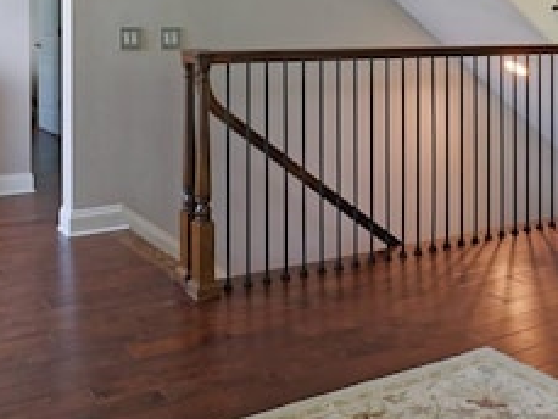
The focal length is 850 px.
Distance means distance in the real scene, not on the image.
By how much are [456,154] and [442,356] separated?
3.75 m

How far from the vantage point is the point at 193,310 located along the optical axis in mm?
3492

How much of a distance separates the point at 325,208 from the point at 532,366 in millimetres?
3216

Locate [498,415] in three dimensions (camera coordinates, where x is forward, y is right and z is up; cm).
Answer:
(255, 64, -60)

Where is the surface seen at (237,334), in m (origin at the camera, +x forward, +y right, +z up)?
(3.22, -0.16, -0.47)

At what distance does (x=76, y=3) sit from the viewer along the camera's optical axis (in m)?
4.64

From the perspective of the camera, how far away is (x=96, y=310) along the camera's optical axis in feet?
11.5

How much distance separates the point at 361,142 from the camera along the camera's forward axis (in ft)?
19.9

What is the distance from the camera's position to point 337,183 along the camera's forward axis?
5.77 meters

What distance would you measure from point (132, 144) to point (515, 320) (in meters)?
2.53

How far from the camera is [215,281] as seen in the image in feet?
12.2

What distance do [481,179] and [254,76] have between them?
86.4 inches

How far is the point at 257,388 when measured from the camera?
2.75 m

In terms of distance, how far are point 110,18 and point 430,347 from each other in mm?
2771

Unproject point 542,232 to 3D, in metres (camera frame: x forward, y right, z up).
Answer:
(4.83, 1.47, -0.12)

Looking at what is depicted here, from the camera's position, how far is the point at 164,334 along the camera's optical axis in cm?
323

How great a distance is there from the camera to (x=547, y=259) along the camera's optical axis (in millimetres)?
4271

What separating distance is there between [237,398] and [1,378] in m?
0.81
